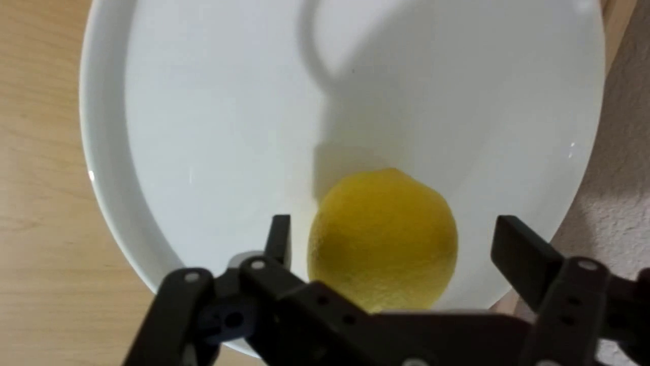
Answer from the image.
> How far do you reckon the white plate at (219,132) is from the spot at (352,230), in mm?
74 millimetres.
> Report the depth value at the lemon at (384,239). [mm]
149 millimetres.
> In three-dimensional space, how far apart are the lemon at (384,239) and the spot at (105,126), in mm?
120 millimetres.
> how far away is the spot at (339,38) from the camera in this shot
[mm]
167 millimetres.
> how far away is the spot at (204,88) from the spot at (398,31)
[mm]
91 millimetres.
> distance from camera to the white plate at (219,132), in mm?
168 millimetres.
